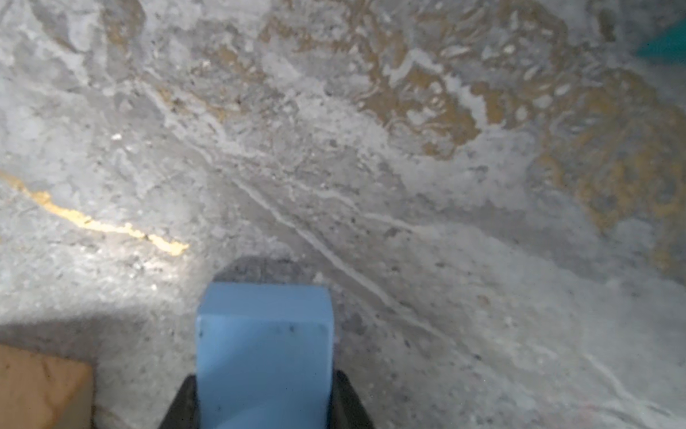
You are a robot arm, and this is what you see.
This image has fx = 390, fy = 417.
What's the length of the vector from the point at (39,26) to the light blue block at (264,334)?
[A] 34 mm [B] 80 mm [C] 52 mm [D] 22 mm
[B] 80 mm
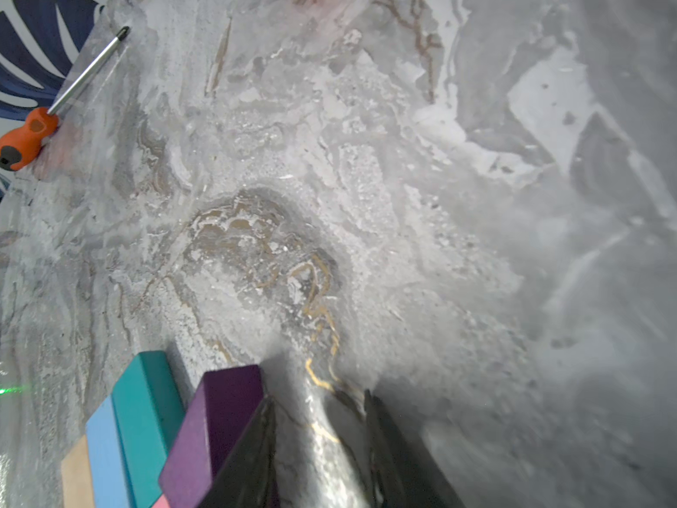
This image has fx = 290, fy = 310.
What's the length of the vector from the purple triangle at (211,438) to the orange-handled screwdriver at (26,139)?
[A] 984 mm [B] 4675 mm [C] 452 mm [D] 2145 mm
[C] 452 mm
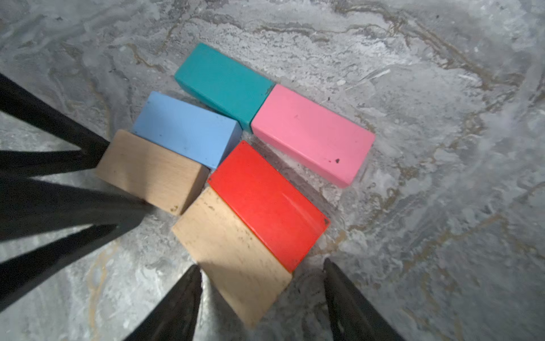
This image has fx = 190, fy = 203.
What's the length of the vector from the point at (361,92) to the red rectangular block at (267,203)?
[A] 170 mm [B] 22 mm [C] 43 mm [D] 86 mm
[D] 86 mm
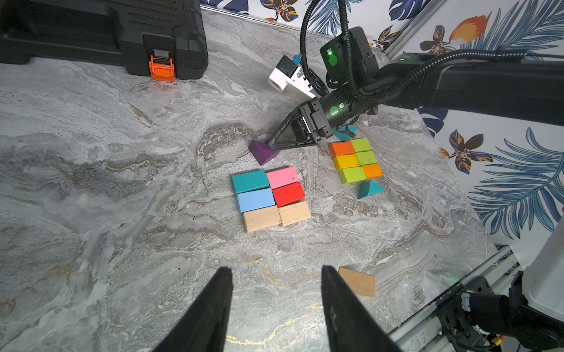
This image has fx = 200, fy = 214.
What's the length of the vector from the six-block rectangle at (270,199) to the point at (129,36)?
[A] 191 mm [B] 310 mm
[B] 310 mm
